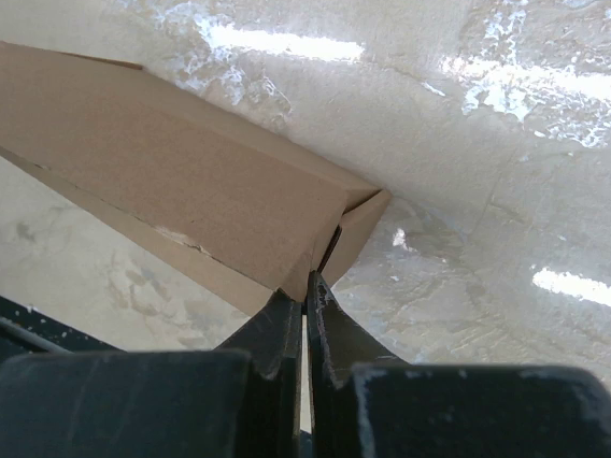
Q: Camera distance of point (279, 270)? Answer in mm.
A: 127 mm
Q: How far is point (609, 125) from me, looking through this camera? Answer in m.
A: 0.184 m
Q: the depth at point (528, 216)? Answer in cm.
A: 20.4 cm
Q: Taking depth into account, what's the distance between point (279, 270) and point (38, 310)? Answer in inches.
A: 13.2 in
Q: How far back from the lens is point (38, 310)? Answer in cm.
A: 36.7 cm
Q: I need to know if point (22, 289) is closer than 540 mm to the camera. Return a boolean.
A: True
